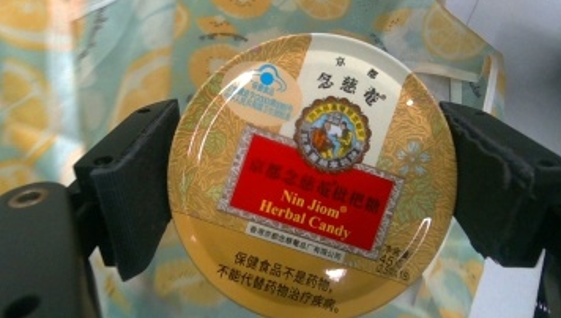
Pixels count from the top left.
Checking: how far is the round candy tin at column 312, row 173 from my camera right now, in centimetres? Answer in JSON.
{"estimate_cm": 7.6}
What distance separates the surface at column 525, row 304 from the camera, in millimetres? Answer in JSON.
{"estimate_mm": 208}
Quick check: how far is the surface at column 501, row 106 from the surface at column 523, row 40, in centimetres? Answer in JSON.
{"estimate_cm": 10.7}
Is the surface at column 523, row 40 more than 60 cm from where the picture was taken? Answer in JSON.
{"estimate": false}
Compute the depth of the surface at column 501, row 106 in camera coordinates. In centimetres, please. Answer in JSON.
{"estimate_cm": 23.8}
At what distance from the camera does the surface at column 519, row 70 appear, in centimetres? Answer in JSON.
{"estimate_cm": 28.2}
